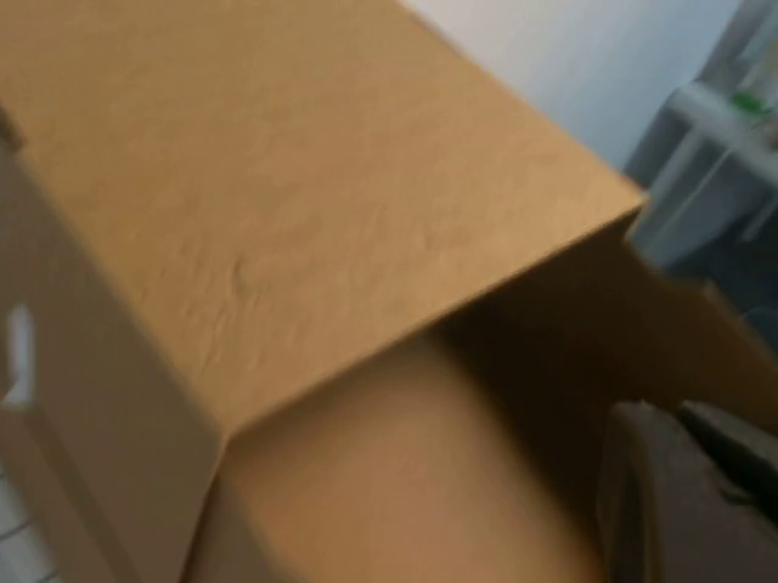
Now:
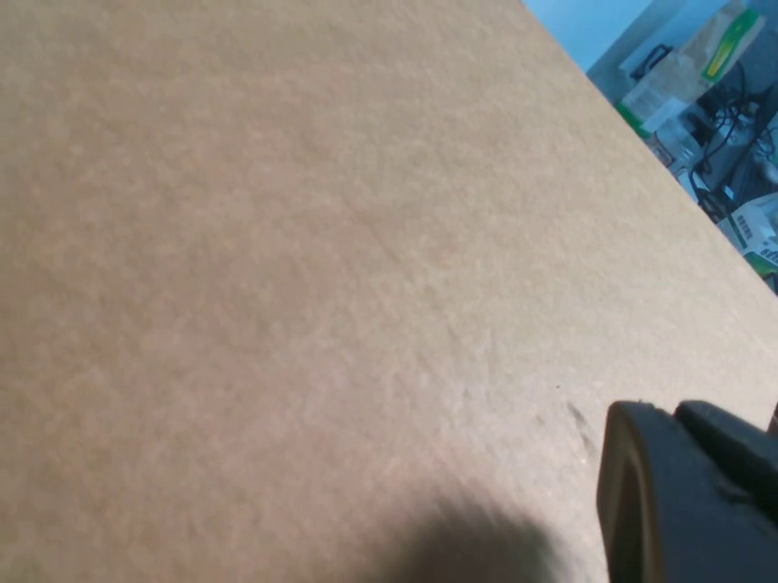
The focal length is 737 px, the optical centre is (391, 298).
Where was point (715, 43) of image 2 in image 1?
out of view
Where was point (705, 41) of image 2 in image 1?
out of view
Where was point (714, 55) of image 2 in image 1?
out of view
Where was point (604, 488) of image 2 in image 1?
on the gripper
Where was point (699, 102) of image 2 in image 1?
out of view
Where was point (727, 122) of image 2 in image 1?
out of view
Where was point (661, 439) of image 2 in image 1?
on the gripper
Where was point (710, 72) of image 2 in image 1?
out of view
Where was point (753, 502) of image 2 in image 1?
on the gripper
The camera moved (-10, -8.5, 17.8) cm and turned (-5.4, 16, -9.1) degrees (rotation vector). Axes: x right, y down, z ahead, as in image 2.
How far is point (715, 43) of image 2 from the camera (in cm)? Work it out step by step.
Match in image 1: out of view, so can't triangulate
Depth ≈ 103.8 cm
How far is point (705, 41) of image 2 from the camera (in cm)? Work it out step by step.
Match in image 1: out of view, so can't triangulate
Depth ≈ 104.3 cm
